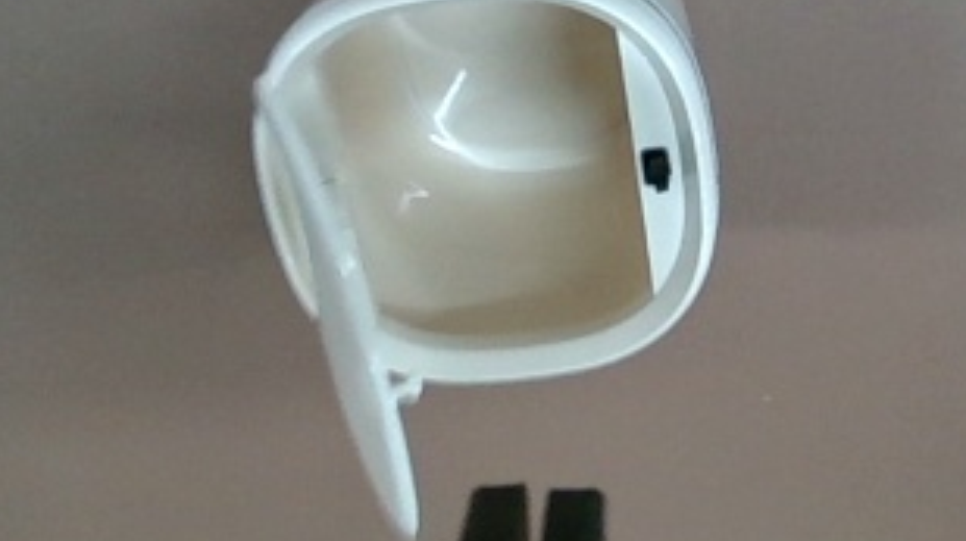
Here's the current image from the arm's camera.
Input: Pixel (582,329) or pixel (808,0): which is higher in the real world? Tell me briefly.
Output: Of pixel (582,329) and pixel (808,0), pixel (582,329) is higher.
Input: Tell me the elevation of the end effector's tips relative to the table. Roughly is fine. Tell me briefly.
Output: The tool tip's height over the table is 342 millimeters.
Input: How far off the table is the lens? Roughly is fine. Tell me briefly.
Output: The camera is 464 millimeters above the table.
